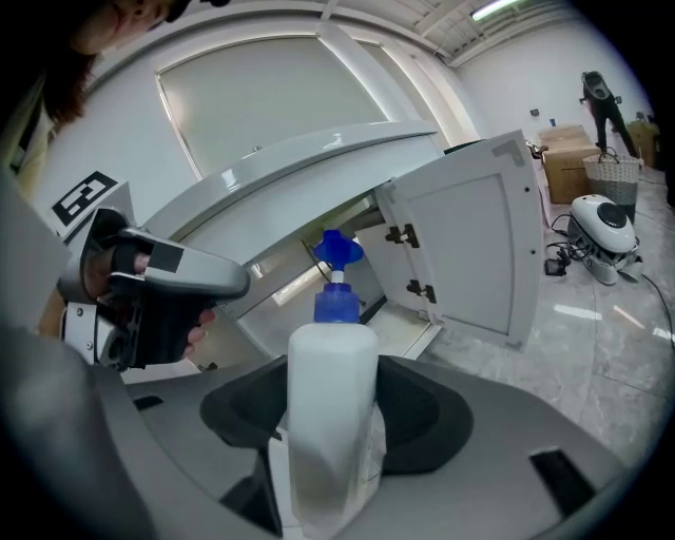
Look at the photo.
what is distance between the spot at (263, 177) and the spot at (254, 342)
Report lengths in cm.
67.4 cm

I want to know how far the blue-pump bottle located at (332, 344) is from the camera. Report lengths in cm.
7.4 cm

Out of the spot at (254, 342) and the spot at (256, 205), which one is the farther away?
the spot at (254, 342)

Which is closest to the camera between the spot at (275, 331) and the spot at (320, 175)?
the spot at (320, 175)

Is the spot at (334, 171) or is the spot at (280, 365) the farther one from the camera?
the spot at (334, 171)

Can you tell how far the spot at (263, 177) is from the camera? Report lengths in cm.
21.0 cm

